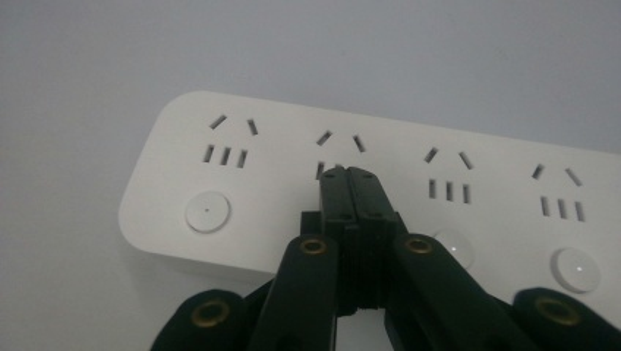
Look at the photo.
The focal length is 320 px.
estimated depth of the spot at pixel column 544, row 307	0.054 m.
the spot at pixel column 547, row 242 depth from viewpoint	0.110 m.
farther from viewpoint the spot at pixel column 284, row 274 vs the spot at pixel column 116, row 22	The spot at pixel column 116, row 22.
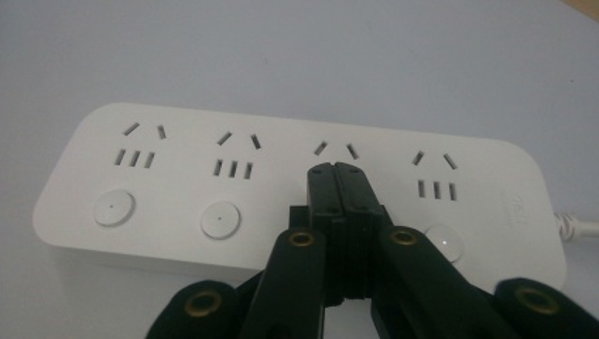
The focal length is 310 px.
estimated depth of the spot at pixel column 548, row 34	0.214 m.
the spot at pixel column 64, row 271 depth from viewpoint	0.137 m.
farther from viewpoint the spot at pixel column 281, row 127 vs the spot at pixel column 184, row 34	The spot at pixel column 184, row 34.
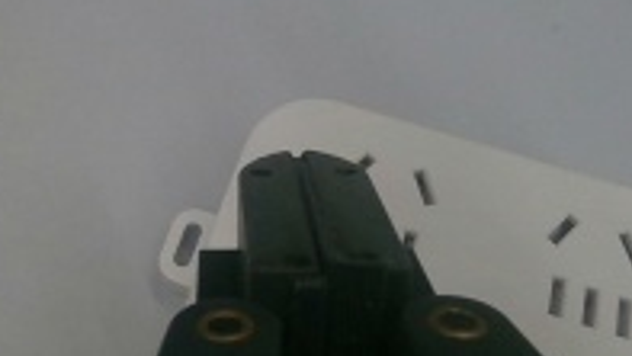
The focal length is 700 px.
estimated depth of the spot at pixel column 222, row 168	0.177 m.
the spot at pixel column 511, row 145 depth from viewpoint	0.192 m.
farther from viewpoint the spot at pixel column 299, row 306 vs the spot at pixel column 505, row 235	The spot at pixel column 505, row 235.
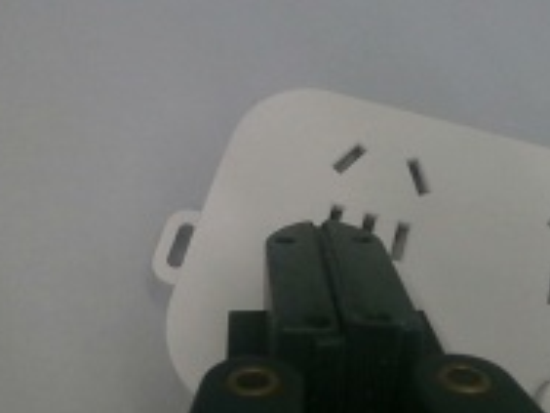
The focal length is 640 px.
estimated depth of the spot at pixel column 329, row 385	0.072 m.
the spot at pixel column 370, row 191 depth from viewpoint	0.124 m.
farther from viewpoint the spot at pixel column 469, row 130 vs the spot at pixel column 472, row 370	The spot at pixel column 469, row 130.
